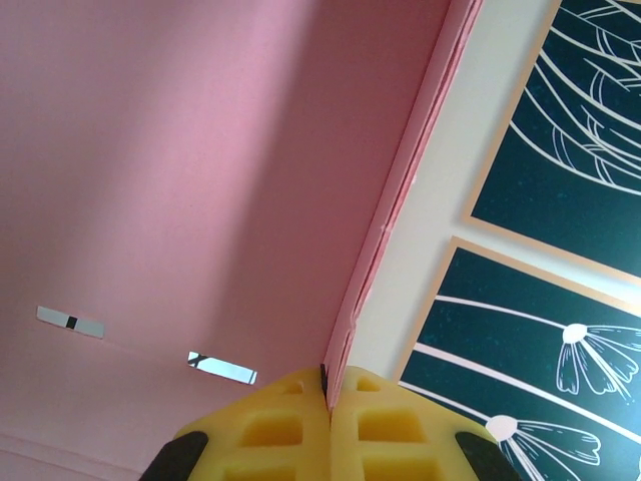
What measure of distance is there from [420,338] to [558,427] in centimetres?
19.0

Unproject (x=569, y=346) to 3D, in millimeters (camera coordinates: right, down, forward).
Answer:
(303, 123, 476)

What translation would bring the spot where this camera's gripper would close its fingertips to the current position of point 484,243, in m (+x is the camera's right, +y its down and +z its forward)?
(0.210, -0.037, 0.418)

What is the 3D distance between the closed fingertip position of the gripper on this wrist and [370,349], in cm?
47.3

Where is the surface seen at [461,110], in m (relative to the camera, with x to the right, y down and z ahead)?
(0.189, -0.179, 0.528)

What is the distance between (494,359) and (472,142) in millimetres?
282

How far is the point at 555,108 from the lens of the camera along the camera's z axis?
494 mm

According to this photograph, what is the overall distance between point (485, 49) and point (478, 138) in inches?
4.74

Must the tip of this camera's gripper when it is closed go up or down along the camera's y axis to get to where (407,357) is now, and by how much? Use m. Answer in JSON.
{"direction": "down", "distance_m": 0.117}

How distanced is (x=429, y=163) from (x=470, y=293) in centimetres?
18.0

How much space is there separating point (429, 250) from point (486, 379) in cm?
18.0

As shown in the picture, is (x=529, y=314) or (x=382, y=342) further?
(x=382, y=342)

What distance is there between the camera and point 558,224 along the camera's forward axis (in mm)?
487

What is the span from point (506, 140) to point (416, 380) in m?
0.336

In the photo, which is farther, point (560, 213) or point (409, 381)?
point (409, 381)

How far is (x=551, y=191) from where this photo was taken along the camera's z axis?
1.611 ft

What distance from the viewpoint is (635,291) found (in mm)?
459

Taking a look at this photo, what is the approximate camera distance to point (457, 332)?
1.692ft

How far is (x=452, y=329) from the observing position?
0.518 m

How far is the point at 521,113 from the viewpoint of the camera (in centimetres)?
50.6

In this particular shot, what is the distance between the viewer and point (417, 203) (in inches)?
21.21

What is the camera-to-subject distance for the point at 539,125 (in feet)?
1.636

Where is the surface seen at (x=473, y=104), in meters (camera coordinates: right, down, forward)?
(0.204, -0.186, 0.523)
